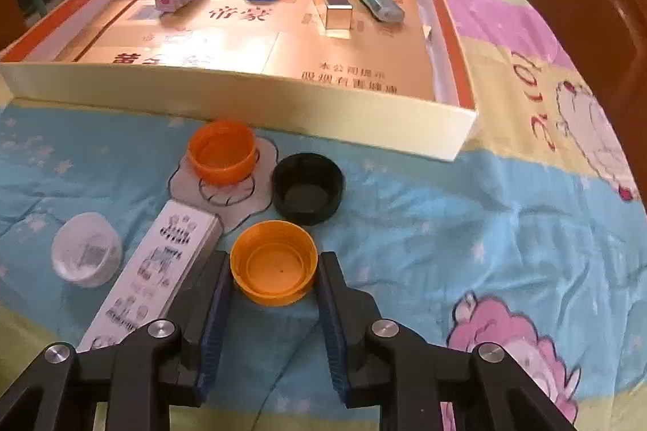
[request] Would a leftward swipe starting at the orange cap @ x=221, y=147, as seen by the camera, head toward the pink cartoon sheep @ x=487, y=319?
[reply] No
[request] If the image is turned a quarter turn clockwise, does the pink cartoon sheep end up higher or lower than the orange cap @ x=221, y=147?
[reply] Lower
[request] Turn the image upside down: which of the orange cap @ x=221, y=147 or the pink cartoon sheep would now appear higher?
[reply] The pink cartoon sheep
